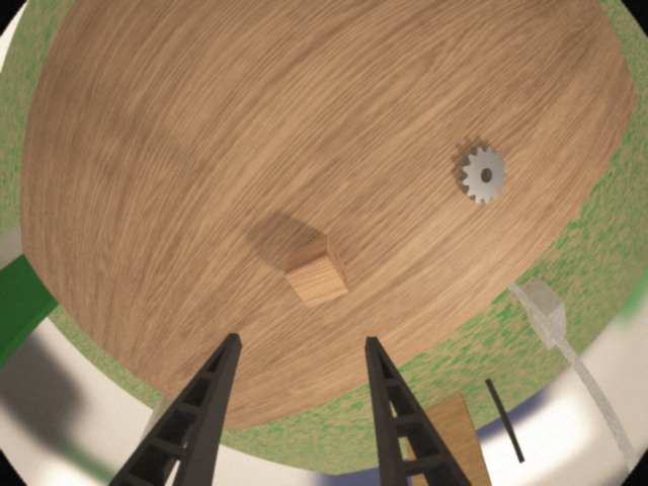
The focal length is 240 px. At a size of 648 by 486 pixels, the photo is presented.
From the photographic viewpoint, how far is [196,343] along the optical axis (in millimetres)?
277

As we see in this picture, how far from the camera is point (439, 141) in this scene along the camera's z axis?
16.7 centimetres

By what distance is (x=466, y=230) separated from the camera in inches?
7.84

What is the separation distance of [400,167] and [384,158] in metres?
0.015

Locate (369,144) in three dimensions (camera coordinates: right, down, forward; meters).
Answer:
(0.035, -0.076, 0.171)

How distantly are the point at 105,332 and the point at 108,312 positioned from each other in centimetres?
8.8

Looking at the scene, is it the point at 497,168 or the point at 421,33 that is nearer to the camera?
the point at 421,33

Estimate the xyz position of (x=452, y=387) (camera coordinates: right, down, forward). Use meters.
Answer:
(1.216, 1.370, 1.747)

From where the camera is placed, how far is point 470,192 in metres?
0.174

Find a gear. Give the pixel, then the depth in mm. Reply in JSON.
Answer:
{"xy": [474, 170], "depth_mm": 165}

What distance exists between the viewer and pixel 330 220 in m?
0.199

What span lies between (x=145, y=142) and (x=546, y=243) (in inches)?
17.82

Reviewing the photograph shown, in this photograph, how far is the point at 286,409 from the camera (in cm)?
34.8

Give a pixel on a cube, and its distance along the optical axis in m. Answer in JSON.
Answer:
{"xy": [317, 272], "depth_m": 0.177}

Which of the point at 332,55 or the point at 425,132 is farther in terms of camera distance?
the point at 425,132

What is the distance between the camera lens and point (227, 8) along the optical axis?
11.7cm

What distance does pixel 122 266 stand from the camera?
0.228 m

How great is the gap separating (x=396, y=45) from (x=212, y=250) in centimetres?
24.3

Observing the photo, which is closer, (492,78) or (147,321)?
(492,78)
